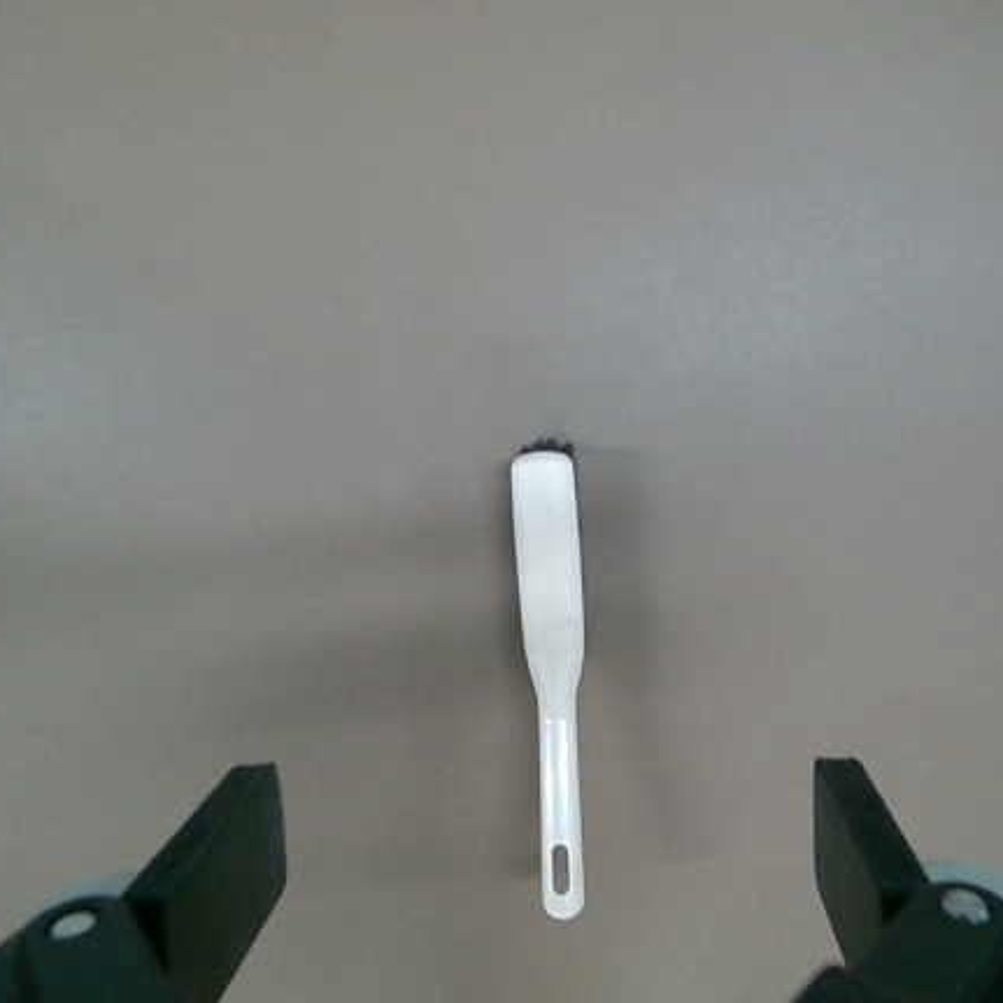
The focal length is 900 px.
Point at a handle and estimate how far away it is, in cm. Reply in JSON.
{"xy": [564, 887], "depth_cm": 55.6}
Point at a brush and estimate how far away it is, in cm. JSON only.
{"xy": [543, 473], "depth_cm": 54.9}
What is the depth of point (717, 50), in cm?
57.3
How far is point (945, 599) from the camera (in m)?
0.594
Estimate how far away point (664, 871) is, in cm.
61.2
